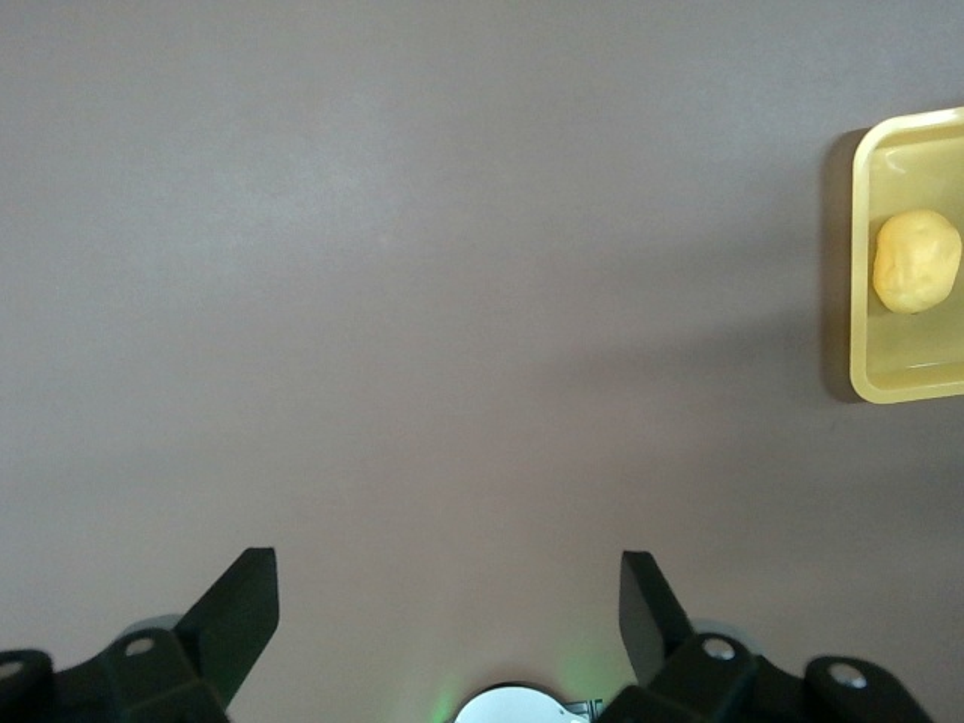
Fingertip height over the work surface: 16.9 inches
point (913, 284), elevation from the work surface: 1.7 inches
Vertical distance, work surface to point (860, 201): 0.8 inches
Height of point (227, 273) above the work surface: 0.0 inches
